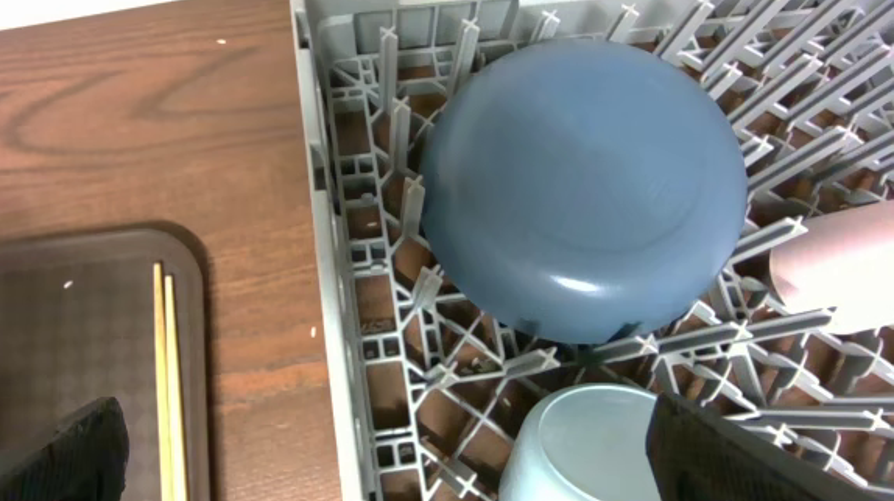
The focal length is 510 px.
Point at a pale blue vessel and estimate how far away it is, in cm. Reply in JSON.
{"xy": [581, 459], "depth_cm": 23.6}
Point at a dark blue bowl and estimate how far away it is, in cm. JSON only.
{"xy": [581, 179], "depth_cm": 27.9}
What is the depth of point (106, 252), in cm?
36.3
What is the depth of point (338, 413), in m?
0.240
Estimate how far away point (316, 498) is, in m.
0.322
